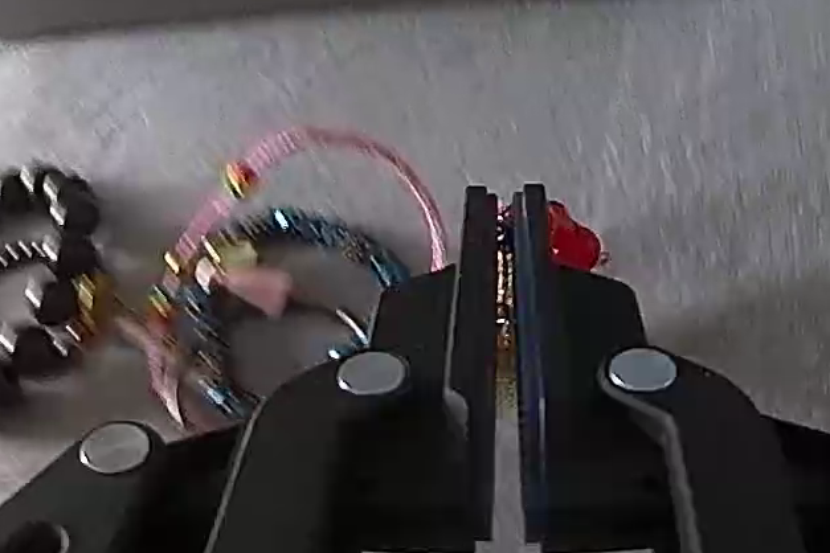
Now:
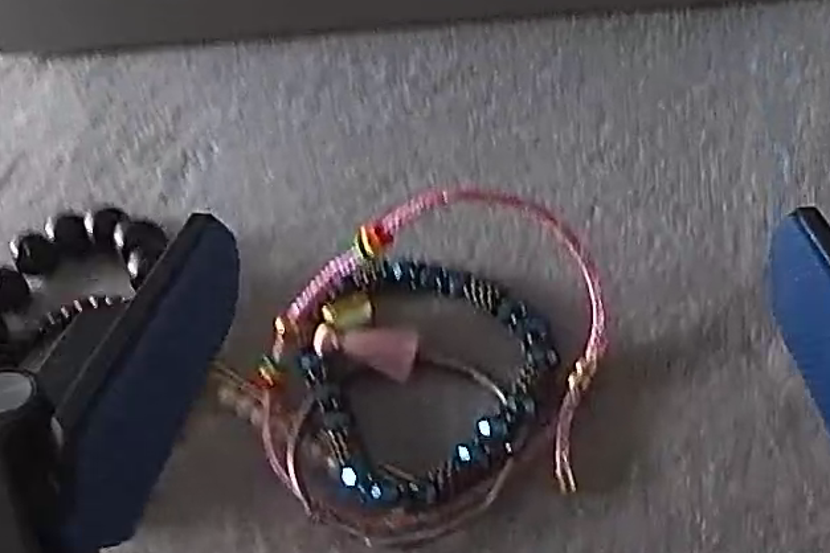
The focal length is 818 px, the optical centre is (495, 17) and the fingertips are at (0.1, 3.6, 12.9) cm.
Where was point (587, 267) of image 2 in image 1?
[434, 219]
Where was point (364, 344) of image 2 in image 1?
[243, 282]
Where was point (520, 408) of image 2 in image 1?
[372, 343]
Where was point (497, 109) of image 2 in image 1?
[388, 82]
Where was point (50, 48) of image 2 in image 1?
[12, 31]
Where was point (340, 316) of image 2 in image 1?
[224, 255]
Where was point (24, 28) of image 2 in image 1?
out of view
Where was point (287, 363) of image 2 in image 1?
[178, 297]
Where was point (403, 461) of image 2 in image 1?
[266, 386]
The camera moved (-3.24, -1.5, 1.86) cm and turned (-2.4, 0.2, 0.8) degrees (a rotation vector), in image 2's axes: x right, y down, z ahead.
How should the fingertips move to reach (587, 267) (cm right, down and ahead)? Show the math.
Same point in image 1: (434, 219)
Lens distortion: small
Without the rotation = (434, 219) rotated by (2.4, -0.2, -0.8) degrees = (434, 184)
Parallax in x = 434 - 587 = -153 px
Pixels from centre = 434 - 495 = -61 px
Depth = (focal length × move right - pixels from centre × move ahead) / parallax = (818 × (-3.24) - (-61) × 1.86) / (-153) = (-2650.32 - (-113.46)) / (-153) = -2536.86 / (-153) = 16.6 cm
Right of the camera ≈ 1.9 cm
Down from the camera ≈ 5.3 cm
Offset = (right, down, depth) - fingertips = (1.9, 5.3, 16.6) - (0.1, 3.6, 12.9) = (1.8, 1.7, 3.7) cm
Between the fingers? no
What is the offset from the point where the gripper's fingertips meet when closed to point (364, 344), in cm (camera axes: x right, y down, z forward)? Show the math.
Same point in image 1: (243, 282)
Lens distortion: too large to triangulate
Estimated depth ≈ 16.8 cm
Right of the camera ≈ -2.9 cm
Down from the camera ≈ 7.2 cm
Offset = (right, down, depth) - fingertips = (-2.9, 7.2, 16.8) - (0.1, 3.6, 12.9) = (-3.0, 3.6, 3.9) cm
Between the fingers? no
